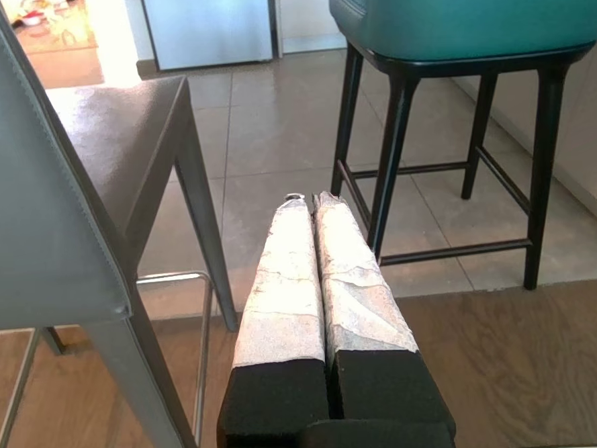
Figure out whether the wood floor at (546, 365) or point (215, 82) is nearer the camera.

The wood floor at (546, 365).

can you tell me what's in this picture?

a robot gripper with its fingers wrapped in worn whitish tape points toward a room with a grey chair, a teal stool with black legs, and a floor that's part wood and part grey tile.

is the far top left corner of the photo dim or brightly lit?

it's brightly lit, with a washed-out warm glow.

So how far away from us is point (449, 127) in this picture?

1.74 m.

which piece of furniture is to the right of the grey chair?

a teal stool with black legs is to the right of it.

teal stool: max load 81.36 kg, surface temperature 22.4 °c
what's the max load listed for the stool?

the stool's max load is listed as 81.36 kg.

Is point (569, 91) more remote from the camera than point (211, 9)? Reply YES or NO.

NO.

